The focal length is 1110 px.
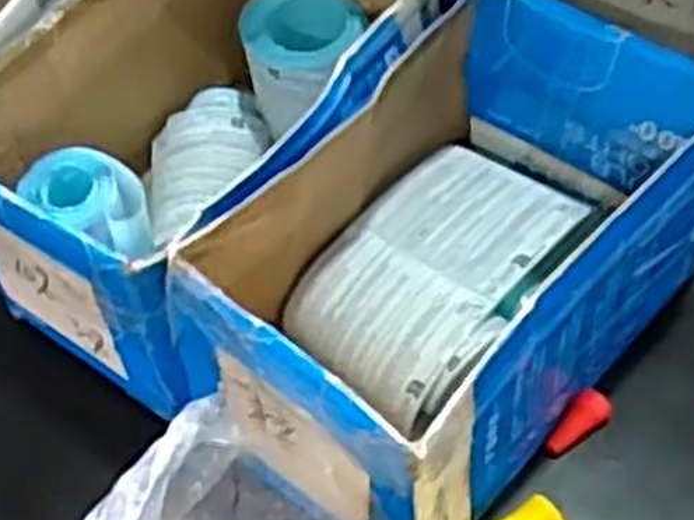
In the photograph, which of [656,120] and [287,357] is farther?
[656,120]

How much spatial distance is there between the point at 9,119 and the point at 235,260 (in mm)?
179

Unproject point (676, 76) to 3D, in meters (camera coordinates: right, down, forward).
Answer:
(0.164, -0.091, 0.579)

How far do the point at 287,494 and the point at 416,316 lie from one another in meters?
0.126

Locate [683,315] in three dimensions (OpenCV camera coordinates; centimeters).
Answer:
(19.8, 3.4, 67.3)

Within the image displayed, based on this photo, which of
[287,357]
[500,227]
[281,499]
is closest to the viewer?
[287,357]

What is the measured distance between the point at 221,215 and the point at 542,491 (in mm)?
238

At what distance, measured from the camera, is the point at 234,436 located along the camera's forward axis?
0.535 meters

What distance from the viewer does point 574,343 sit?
58.2 cm

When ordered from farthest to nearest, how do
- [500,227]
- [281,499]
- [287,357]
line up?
[500,227] → [281,499] → [287,357]

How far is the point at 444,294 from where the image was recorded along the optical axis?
0.624 m

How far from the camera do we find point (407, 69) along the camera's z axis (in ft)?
1.995

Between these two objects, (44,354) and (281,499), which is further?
(44,354)

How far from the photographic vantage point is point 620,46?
1.934 ft

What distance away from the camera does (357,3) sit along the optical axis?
26.73 inches

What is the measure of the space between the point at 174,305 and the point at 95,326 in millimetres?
99

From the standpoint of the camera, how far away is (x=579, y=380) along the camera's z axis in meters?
0.623

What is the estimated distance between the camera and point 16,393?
26.13 inches

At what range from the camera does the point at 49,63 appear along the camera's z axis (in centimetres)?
64.0

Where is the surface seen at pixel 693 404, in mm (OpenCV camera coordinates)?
(194, 82, 637)

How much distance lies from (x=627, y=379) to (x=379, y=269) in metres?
0.158

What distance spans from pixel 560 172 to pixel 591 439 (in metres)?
0.163

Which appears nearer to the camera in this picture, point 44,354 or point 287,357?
point 287,357
